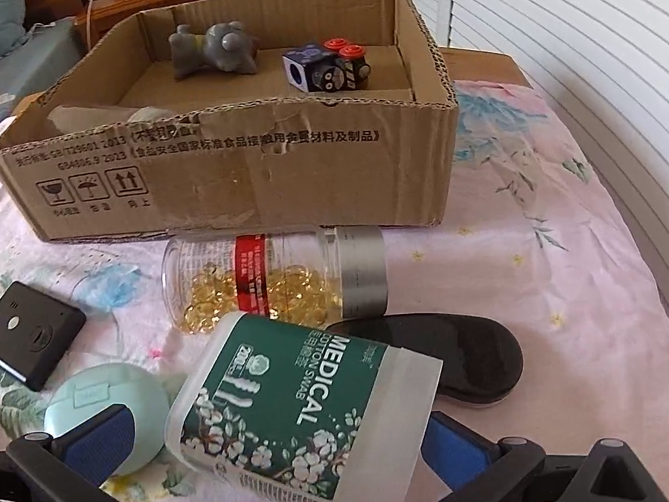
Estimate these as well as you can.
Do you know how wide the green label @ (278,409) is in millimetres?
54 mm
Which is closest to the camera between the cardboard box @ (249,153) and the green label @ (278,409)?
the green label
